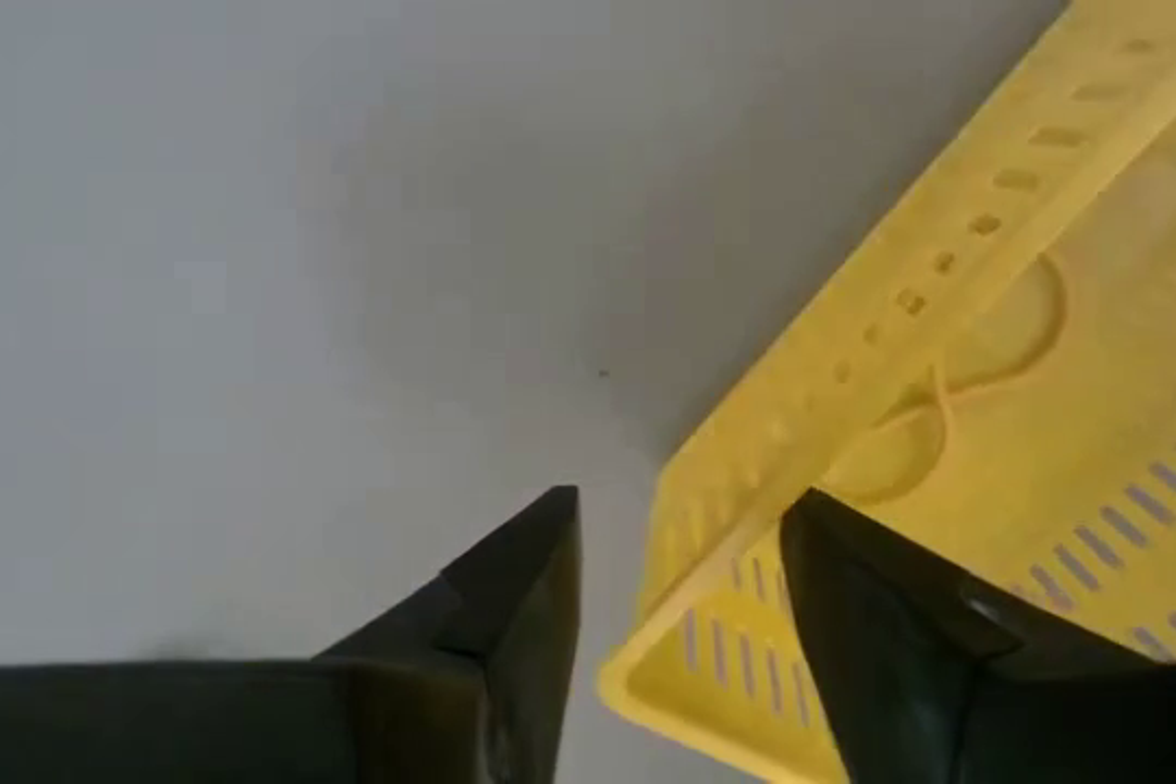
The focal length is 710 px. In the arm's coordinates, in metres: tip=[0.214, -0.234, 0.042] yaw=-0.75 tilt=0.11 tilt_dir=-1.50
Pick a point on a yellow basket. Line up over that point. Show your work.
Yellow basket: pixel (1029, 384)
Spot straight below the gripper: (681, 521)
Error right in the picture ≈ 0.084 m
Error up in the picture ≈ 0.002 m
Picture right, in the arm's axes = (cos(yaw), sin(yaw)) = (cos(-0.75), sin(-0.75)) = (0.732, -0.682)
Picture up, in the arm's axes = (-sin(yaw), cos(yaw)) = (0.682, 0.732)
Move = error right · picture right + error up · picture up = 0.084 · (0.732, -0.682) + 0.002 · (0.682, 0.732) = (0.063, -0.056) m
New position = tip + move = (0.214, -0.234) + (0.063, -0.056) = (0.277, -0.290) m
Length of the move = √(0.063² + (-0.056)²) = 0.084 m
Lined up already (within 0.02 m)? 0.084 ≥ 0.02, so no
